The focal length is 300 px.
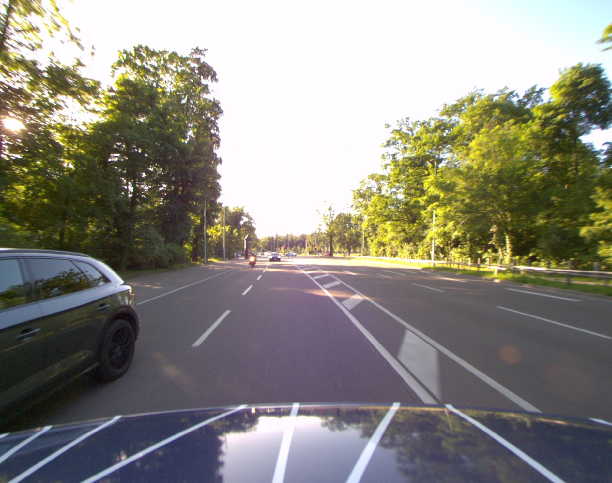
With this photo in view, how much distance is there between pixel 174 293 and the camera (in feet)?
40.1

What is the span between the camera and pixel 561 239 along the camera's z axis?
1801 centimetres

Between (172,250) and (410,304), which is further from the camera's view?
(172,250)

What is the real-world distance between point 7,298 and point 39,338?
46 centimetres

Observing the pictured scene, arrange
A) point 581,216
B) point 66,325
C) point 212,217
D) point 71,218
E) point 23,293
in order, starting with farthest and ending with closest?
1. point 212,217
2. point 71,218
3. point 581,216
4. point 66,325
5. point 23,293

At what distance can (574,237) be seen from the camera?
1785 cm

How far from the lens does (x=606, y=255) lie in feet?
48.9

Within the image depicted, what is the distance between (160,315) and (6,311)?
5860mm

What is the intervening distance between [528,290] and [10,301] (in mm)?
14943

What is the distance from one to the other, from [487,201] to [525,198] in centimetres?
227

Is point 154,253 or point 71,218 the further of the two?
point 154,253

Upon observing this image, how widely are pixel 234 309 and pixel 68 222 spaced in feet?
59.0

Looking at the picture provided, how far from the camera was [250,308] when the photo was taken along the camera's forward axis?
28.5ft

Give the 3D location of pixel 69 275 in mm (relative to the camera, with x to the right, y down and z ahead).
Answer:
(-2717, 398, 3304)

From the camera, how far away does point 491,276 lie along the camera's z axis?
16.5 m

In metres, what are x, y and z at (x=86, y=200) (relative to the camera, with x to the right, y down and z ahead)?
(-13.39, -2.45, 17.74)

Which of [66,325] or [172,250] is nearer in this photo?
[66,325]

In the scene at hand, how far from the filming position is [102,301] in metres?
3.59

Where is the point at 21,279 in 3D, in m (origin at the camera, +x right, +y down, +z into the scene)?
(-2.69, 0.36, 2.71)

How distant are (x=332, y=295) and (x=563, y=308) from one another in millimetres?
6544

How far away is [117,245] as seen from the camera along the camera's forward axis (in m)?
24.4

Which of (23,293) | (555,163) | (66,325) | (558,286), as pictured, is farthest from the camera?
(555,163)

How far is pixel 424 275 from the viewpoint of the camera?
1864 centimetres
